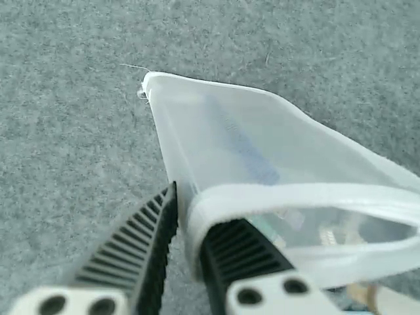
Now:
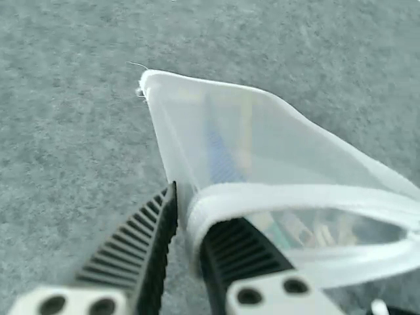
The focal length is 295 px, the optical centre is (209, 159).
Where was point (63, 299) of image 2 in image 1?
on the gripper
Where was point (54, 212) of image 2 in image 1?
[24, 228]
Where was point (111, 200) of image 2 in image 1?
[78, 205]
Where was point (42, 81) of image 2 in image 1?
out of view
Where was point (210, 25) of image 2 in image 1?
[144, 12]
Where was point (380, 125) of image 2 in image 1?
[333, 79]
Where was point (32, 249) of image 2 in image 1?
[11, 267]
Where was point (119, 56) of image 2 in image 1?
[59, 62]
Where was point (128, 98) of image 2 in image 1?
[76, 102]
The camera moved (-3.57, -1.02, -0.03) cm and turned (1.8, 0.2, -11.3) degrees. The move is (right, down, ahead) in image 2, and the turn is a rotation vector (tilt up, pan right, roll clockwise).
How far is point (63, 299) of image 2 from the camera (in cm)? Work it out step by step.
Match in image 1: it moves with the camera, so can't triangulate
Estimated depth ≈ 7.0 cm
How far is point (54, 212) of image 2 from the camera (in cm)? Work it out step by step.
Match in image 1: (24, 228)
Lens distortion: small
Corrected for the turn = (24, 228) rotated by (-1.8, -0.2, 11.3) degrees = (11, 200)
Shift in x = 11 − 54 = -43 px
Pixels from centre = 11 − 209 = -198 px
Depth = (focal length × move right − pixels from centre × move ahead) / shift = (295 × (-3.57) − (-198) × (-0.03)) / (-43) = (-1053.15 − 5.94) / (-43) = -1059.09 / (-43) = 24.6 cm
